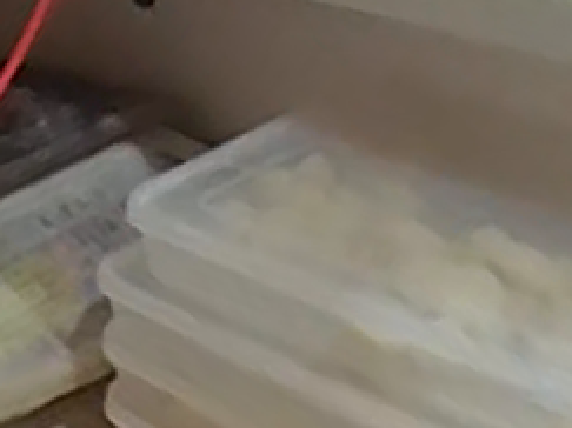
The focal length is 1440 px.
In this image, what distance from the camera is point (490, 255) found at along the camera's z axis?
0.665 meters

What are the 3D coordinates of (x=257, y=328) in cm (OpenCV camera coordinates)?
(-1.3, 5.3, 67.5)

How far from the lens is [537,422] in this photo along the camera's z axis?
0.594 metres

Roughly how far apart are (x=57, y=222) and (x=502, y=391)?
12.93 inches

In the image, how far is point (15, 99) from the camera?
88.9cm

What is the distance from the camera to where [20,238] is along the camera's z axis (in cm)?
81.2

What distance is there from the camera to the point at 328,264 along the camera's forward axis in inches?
27.12

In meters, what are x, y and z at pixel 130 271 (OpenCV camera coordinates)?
(-0.077, 0.029, 0.718)

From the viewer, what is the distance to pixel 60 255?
807mm

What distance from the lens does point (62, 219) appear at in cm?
84.4

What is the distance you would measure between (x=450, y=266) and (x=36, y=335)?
0.246 metres

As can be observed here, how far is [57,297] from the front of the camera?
0.793 meters

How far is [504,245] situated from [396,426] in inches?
3.98

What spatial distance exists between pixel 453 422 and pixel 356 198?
0.161 metres

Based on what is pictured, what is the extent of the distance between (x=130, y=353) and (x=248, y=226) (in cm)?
8.9

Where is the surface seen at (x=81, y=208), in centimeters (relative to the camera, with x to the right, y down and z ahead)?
(-12.3, -0.4, 86.4)

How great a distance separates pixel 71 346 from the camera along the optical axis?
0.771 metres

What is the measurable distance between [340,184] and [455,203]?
6.2 centimetres
